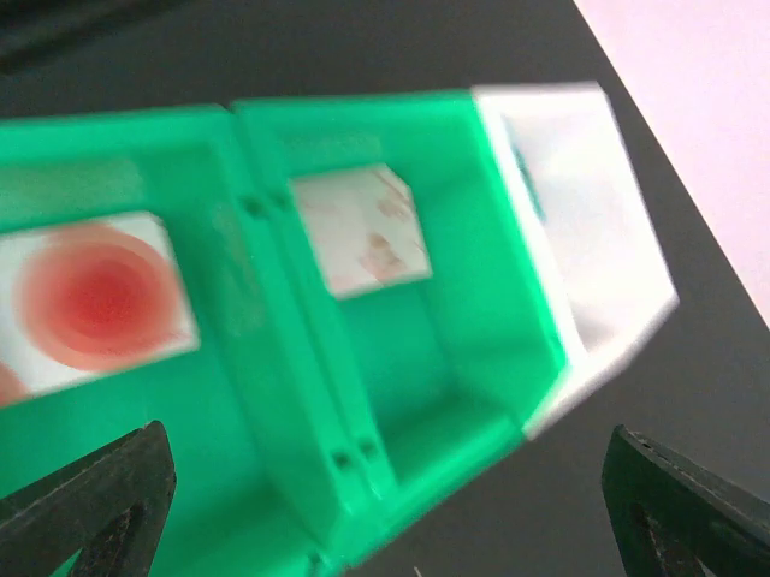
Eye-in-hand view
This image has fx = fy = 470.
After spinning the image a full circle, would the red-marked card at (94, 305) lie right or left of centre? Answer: left
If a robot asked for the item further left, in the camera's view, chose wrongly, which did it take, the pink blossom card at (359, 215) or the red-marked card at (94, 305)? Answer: the pink blossom card
